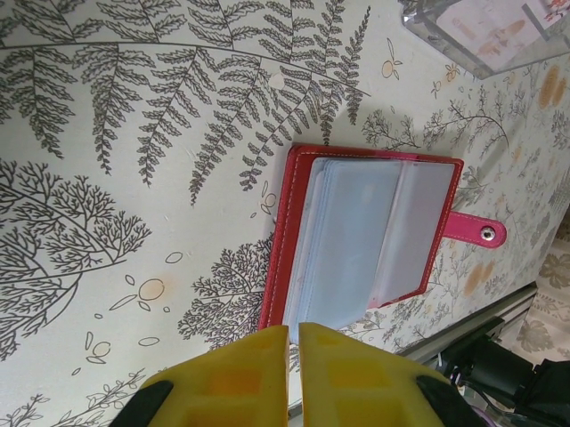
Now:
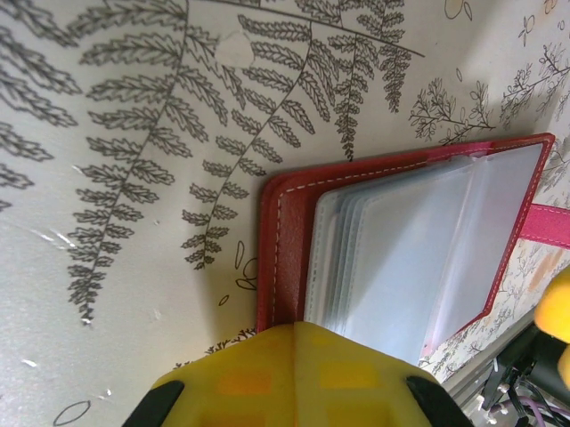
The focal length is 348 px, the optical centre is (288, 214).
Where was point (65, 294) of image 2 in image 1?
[188, 184]
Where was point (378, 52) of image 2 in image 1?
[344, 90]
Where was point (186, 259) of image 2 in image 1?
[240, 183]
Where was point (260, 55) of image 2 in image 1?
[287, 84]
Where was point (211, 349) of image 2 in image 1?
[242, 246]
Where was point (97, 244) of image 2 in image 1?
[206, 162]
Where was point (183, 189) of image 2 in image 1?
[245, 144]
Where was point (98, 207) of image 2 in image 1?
[210, 144]
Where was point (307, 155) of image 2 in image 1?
[306, 138]
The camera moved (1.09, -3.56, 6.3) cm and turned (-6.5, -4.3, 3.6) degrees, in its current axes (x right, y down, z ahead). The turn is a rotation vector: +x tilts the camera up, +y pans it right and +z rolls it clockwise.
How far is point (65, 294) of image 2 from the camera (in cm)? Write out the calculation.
Same point in image 1: (188, 184)
Lens distortion: small
Without the rotation = (188, 184) rotated by (6.5, 4.3, -3.6) degrees = (212, 150)
Shift in x = 212 - 65 = 147 px
Pixels from centre = 212 - 288 = -76 px
Depth = (focal length * move right - pixels from centre * move ahead) / shift = (348 * 1.09 - (-76) * 6.3) / 147 = (379.32 - (-478.8)) / 147 = 858.12 / 147 = 5.8 cm
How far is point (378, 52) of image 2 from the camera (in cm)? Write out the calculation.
Same point in image 1: (344, 90)
Lens distortion: small
Without the rotation = (344, 90) rotated by (6.5, 4.3, -3.6) degrees = (365, 37)
Shift in y = 37 - 52 = -15 px
Pixels from centre = 37 - 214 = -177 px
Depth = (focal length * move down - pixels from centre * move ahead) / shift = (348 * (-3.56) - (-177) * 6.3) / (-15) = (-1238.88 - (-1115.1)) / (-15) = -123.78 / (-15) = 8.3 cm
